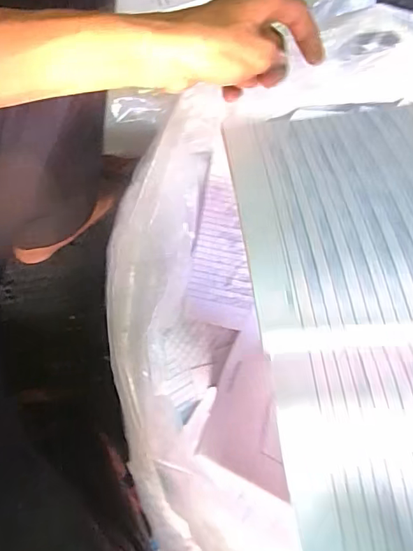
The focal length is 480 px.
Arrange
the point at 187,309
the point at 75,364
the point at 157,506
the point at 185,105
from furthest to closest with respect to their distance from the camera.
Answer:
the point at 75,364 → the point at 187,309 → the point at 185,105 → the point at 157,506

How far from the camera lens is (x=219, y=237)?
0.498 metres

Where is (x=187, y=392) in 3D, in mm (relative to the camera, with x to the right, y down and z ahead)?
(-23, 106, 495)

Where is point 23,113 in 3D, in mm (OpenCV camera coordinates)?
(-163, -144, 387)

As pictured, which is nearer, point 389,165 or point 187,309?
point 389,165

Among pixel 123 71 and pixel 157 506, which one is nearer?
pixel 123 71

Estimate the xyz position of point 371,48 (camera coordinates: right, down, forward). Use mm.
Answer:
(146, -206, 423)

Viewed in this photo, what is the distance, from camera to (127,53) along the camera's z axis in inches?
11.75

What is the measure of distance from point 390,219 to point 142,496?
0.266 m

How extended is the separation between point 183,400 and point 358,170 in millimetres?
287

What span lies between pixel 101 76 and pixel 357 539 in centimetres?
29.9

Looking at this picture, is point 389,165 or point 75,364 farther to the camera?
point 75,364

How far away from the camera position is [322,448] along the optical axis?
27.2 cm

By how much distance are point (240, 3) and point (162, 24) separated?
0.185ft

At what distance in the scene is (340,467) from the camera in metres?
0.272

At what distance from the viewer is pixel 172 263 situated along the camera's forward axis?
0.493 metres

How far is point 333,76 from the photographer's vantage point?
1.458ft

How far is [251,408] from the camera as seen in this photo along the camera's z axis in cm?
46.9

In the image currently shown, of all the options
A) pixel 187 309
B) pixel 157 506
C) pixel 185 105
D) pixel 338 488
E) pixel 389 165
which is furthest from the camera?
pixel 187 309

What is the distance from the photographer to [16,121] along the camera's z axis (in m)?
0.388

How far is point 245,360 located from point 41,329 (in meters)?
0.401

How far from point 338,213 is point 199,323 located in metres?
0.237

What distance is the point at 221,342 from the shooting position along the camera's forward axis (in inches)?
19.25
